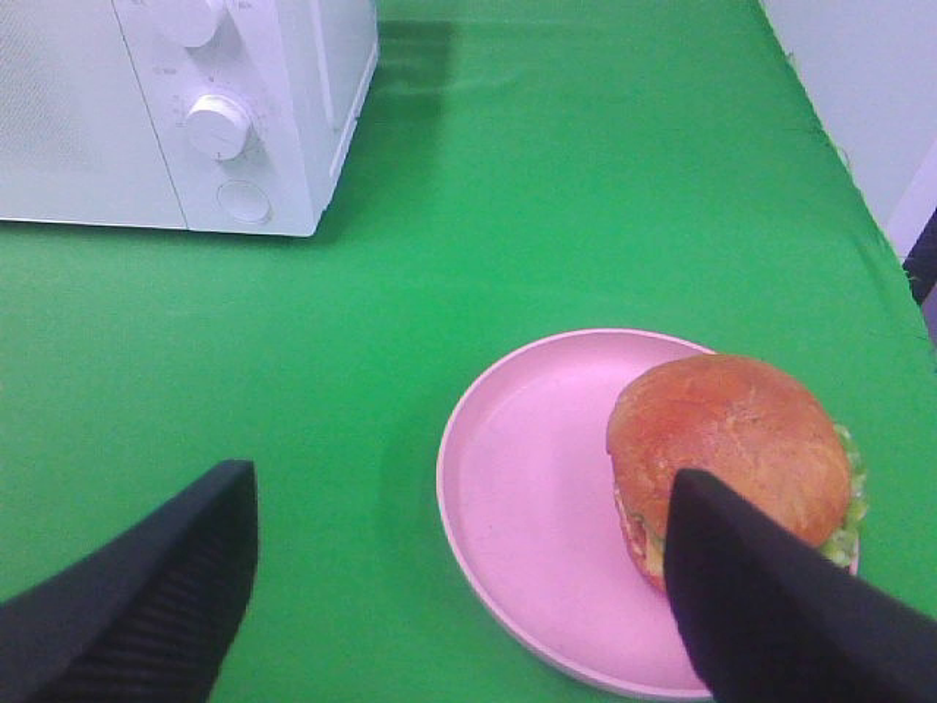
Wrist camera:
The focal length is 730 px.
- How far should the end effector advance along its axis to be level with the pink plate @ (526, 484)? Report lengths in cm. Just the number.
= 24.4
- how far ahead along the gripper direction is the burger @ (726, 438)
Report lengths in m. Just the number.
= 0.160
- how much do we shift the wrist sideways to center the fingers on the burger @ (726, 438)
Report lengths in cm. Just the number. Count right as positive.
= 10.8
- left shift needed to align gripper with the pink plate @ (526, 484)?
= No.
